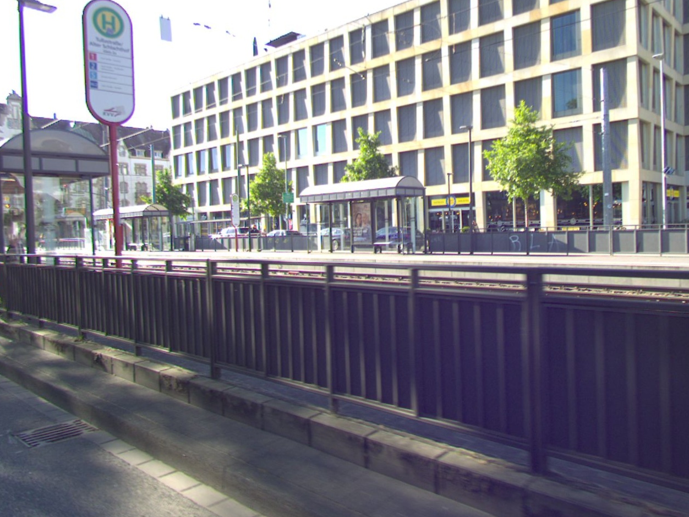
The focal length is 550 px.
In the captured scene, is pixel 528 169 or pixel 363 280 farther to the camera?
pixel 528 169

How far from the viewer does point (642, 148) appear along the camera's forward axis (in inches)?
1334

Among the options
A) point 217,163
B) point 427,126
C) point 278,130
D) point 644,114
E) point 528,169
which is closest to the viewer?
point 528,169

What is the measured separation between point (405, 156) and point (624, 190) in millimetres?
17959

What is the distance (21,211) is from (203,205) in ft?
196

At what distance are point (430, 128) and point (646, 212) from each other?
1711cm

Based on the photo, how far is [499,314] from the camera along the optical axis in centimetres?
629

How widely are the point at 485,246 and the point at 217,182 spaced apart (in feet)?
165

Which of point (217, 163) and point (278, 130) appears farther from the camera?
point (217, 163)

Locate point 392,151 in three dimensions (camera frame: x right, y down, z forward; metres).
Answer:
(4.07, -8.80, 45.76)

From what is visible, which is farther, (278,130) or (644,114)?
(278,130)

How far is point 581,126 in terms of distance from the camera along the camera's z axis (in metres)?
34.2

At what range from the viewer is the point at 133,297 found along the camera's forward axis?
557 centimetres

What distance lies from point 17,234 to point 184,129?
64242 mm

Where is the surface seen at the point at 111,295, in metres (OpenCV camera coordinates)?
(-2.40, 0.37, 5.92)

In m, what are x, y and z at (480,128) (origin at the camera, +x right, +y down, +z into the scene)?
(10.10, -9.39, 39.77)

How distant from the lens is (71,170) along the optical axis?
9.79 m

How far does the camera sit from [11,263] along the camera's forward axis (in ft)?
32.2

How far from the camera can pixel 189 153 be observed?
6965cm

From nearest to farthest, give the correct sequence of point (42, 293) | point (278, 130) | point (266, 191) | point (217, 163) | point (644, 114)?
point (42, 293), point (644, 114), point (266, 191), point (278, 130), point (217, 163)

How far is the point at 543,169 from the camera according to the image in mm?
29557

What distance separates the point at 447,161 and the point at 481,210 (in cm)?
476

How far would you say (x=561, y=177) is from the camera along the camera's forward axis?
1137 inches
